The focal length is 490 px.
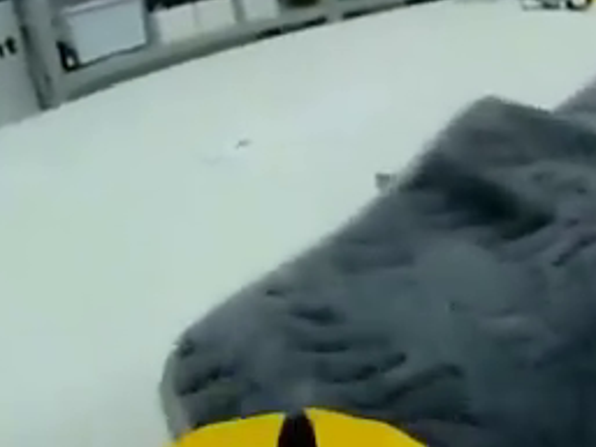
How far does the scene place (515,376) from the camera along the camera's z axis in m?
0.13

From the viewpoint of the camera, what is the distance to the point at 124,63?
199.9 cm

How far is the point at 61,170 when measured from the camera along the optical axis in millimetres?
432

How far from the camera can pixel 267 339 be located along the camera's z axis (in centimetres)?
15.1

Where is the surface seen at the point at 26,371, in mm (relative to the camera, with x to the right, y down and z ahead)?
(-114, 64, 179)

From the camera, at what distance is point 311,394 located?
128 millimetres

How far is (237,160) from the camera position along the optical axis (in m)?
0.36

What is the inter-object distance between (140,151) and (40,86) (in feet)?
6.99

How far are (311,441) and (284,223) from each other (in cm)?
17.1

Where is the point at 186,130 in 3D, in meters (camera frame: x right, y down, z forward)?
(-0.108, -0.089, 0.464)

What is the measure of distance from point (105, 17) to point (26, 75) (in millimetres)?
558

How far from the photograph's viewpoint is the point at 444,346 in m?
0.14

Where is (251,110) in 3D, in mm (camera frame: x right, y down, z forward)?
(-47, -116, 493)

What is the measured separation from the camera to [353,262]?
0.18 m

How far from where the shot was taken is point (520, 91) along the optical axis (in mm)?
410

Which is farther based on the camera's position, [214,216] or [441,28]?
[441,28]

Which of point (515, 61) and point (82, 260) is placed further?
point (515, 61)

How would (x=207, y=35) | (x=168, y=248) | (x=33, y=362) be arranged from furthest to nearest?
(x=207, y=35)
(x=168, y=248)
(x=33, y=362)

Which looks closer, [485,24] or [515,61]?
[515,61]

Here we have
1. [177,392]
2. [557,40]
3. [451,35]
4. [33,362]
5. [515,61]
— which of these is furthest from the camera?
[451,35]

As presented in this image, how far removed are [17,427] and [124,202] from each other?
199 millimetres

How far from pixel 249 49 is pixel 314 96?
0.53 metres

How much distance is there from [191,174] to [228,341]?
219 millimetres
